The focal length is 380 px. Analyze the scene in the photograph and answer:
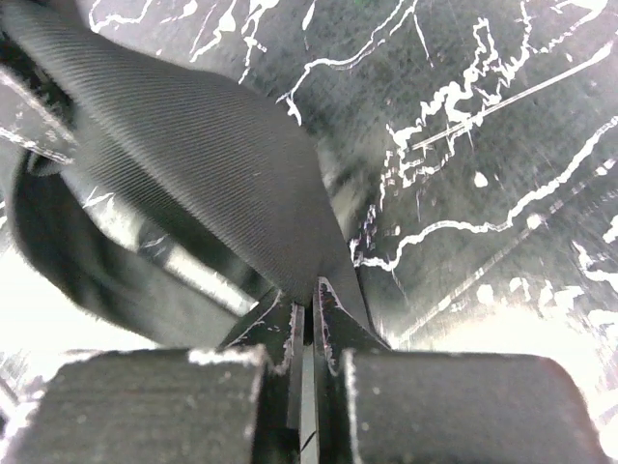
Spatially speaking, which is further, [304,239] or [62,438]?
[304,239]

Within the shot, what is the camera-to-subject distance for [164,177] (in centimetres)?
9.1

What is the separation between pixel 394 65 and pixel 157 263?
0.501 ft

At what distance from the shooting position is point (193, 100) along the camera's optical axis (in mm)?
99

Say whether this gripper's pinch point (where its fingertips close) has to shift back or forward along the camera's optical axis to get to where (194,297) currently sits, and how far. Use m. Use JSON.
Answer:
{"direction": "forward", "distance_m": 0.050}

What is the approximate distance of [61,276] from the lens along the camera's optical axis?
0.195 m

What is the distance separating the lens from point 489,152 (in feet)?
0.502

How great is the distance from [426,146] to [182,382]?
148 millimetres

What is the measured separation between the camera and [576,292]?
0.497 feet

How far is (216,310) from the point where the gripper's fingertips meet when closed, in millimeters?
70

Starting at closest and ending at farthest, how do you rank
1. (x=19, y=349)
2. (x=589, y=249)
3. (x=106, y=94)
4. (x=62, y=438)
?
(x=62, y=438)
(x=106, y=94)
(x=589, y=249)
(x=19, y=349)

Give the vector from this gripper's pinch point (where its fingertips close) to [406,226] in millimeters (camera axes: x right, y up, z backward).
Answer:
(43, 23, -17)

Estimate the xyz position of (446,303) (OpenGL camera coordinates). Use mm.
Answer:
(59, -29, -166)

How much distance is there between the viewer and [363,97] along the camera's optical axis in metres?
0.163

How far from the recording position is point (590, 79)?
0.461 ft

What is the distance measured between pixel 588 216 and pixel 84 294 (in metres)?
0.240

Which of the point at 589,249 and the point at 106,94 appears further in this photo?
the point at 589,249

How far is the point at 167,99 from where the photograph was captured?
0.307ft

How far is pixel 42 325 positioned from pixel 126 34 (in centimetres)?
18.0

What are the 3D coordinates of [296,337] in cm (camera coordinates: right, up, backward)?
(-0.4, -2.4, -8.9)

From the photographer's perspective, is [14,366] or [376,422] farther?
[14,366]

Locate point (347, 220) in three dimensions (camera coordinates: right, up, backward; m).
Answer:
(0.016, 0.007, -0.173)

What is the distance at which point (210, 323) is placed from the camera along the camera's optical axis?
0.647 feet

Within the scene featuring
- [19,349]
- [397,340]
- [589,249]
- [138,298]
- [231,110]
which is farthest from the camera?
[19,349]

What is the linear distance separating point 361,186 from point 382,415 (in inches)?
5.64

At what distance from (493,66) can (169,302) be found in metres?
0.187

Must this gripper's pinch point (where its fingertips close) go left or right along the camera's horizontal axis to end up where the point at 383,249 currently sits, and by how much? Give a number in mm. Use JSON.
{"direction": "right", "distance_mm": 34}
